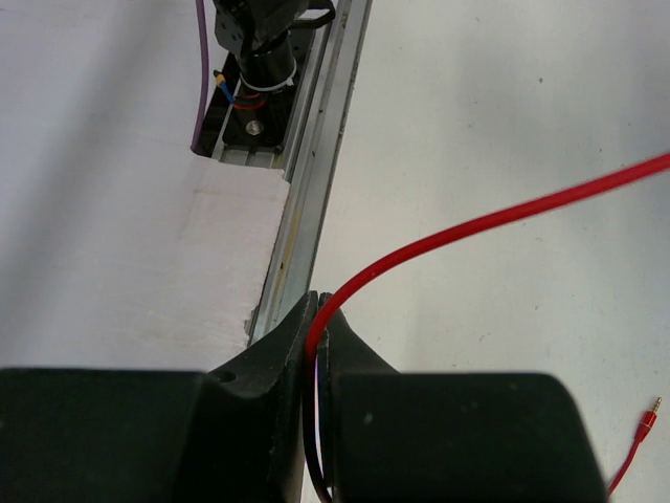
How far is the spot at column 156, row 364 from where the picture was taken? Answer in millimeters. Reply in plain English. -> The spot at column 156, row 364 appears at a camera distance of 361 millimeters.
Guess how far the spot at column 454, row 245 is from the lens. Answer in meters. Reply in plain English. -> From the viewpoint of this photo, the spot at column 454, row 245 is 0.385 meters away.
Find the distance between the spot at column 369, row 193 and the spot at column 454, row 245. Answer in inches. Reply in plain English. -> A string stretched from the spot at column 369, row 193 to the spot at column 454, row 245 would measure 3.9 inches.
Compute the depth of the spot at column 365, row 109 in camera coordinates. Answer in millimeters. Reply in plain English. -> The depth of the spot at column 365, row 109 is 460 millimeters.
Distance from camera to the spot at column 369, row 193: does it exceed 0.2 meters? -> yes
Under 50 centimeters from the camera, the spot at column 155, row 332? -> yes
